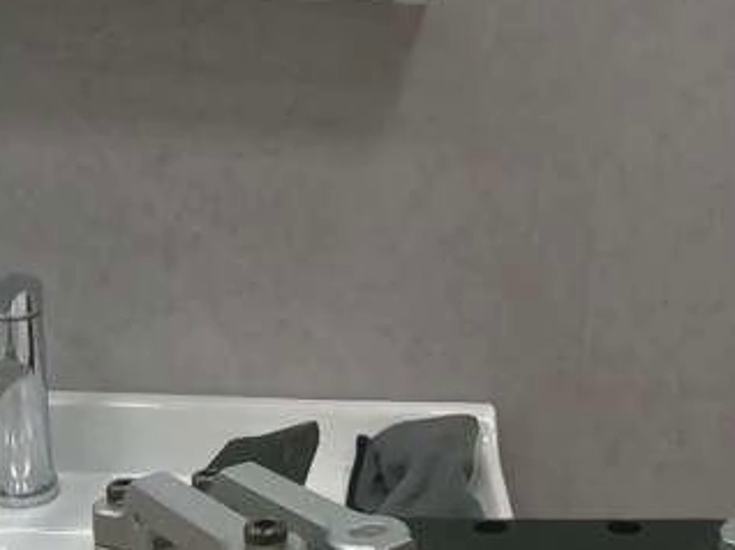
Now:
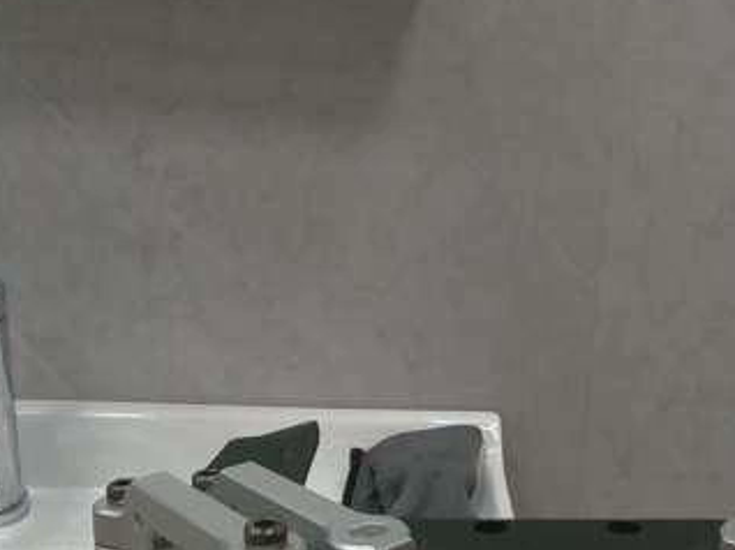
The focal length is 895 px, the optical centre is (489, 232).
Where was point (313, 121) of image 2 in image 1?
[322, 133]
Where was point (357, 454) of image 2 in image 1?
[362, 440]
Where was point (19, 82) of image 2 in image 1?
[53, 97]
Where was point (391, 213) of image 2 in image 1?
[395, 219]
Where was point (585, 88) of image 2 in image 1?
[574, 104]
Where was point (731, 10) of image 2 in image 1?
[708, 32]
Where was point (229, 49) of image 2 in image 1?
[246, 67]
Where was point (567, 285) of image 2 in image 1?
[557, 285]
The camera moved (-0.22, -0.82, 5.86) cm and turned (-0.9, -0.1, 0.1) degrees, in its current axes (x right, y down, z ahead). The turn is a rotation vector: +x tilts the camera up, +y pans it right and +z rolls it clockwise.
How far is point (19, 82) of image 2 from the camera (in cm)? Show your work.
In image 1: (53, 97)
Lens distortion: small
Without the rotation = (53, 97) rotated by (0.9, 0.1, -0.1) degrees = (54, 83)
Parallax in x = 54 - 19 = 35 px
Pixels from centre = 54 - 489 = -435 px
Depth = (focal length * move right - pixels from centre * move ahead) / parallax = (895 * (-0.22) - (-435) * 5.86) / 35 = (-196.9 - (-2549.1)) / 35 = 2352.2 / 35 = 67.2 cm
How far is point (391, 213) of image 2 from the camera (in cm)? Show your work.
In image 1: (395, 219)
Lens distortion: small
Without the rotation = (395, 219) rotated by (0.9, 0.1, -0.1) degrees = (397, 205)
Parallax in y = 205 - 213 = -8 px, too small to triangulate
Depth by eye ~ 71.9 cm
